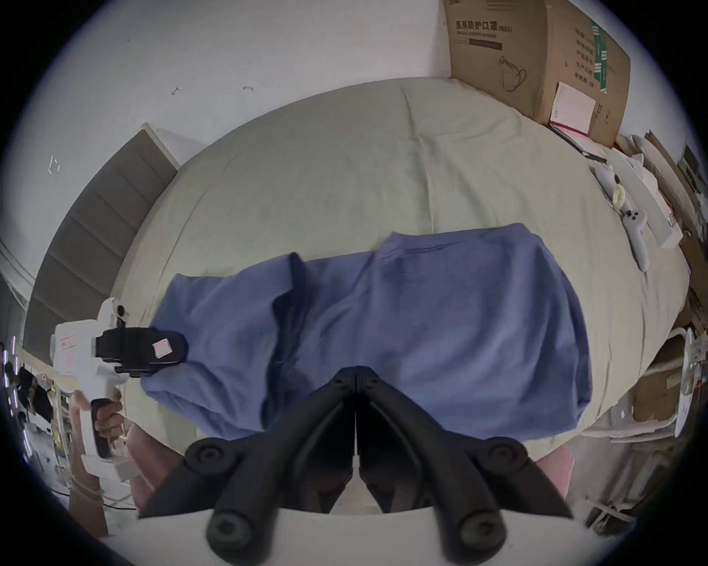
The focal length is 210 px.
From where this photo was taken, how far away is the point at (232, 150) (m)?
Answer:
0.517 m
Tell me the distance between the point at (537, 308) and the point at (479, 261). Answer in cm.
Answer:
7.0 cm
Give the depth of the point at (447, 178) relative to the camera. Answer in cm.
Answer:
23.7 cm
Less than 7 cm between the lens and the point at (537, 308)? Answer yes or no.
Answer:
no
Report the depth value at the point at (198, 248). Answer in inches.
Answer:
11.6 in
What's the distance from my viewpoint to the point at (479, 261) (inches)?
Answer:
6.6 in
